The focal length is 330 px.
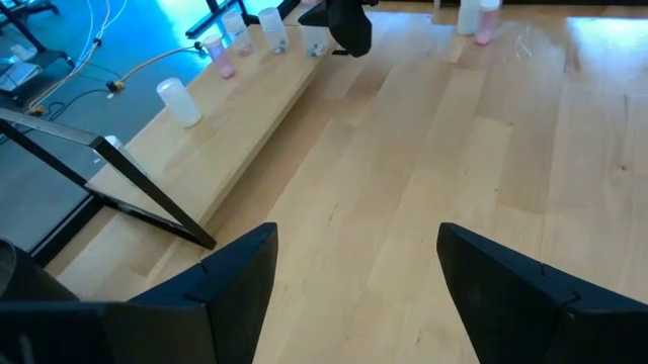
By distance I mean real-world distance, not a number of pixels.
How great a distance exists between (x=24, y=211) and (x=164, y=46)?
63.77 inches

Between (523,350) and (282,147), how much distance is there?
1.374ft

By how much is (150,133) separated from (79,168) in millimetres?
1885

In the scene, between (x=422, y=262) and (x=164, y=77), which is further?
(x=164, y=77)

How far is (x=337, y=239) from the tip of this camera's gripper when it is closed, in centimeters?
25.2

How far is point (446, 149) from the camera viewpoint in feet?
1.332

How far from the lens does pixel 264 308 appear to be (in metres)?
0.094

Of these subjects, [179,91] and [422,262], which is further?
[179,91]

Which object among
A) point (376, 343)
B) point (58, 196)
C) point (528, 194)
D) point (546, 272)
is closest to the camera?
point (546, 272)

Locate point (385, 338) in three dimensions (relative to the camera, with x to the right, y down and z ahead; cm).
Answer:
(5.1, 13.5, 28.8)

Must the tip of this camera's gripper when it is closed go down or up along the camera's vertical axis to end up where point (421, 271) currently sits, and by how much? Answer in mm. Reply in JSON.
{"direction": "down", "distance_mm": 65}

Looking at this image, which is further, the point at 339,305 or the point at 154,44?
the point at 154,44

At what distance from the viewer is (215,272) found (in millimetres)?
72

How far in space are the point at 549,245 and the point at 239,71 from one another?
1.567 ft

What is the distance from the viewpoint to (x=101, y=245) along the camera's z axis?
0.414 metres

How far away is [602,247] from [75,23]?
4513mm

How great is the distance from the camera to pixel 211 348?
0.063 metres

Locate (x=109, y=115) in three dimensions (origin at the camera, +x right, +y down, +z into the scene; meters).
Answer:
(-1.462, -0.468, 2.184)

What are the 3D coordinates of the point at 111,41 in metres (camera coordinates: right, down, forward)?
(-1.954, -1.302, 2.943)

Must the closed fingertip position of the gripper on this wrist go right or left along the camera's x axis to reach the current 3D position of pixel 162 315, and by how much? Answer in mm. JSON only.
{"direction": "left", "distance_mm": 34}

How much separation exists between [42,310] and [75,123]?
2.788 meters

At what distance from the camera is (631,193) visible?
327 mm

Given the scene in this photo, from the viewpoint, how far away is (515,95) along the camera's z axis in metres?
0.441

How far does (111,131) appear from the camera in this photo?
6.758 ft

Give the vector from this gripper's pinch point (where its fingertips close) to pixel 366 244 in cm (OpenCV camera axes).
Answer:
(3.1, 4.3, 23.8)

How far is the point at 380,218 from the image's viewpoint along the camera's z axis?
36.3 cm

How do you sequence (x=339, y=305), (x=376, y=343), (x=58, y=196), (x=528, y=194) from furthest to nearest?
(x=58, y=196) → (x=528, y=194) → (x=339, y=305) → (x=376, y=343)
